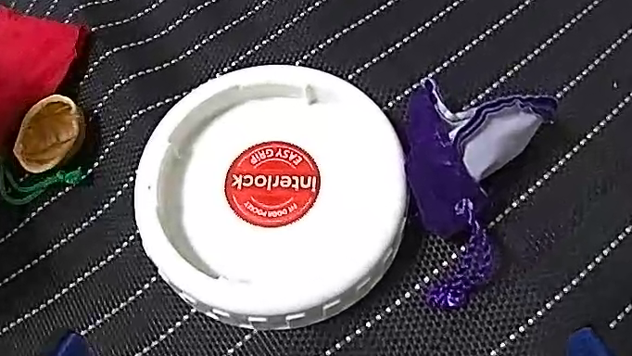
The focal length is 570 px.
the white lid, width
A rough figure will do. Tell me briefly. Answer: The physical width of the white lid comes out to 9 centimeters.
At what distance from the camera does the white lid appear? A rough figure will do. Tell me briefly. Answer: The white lid lies at roughly 20 centimeters from the camera.
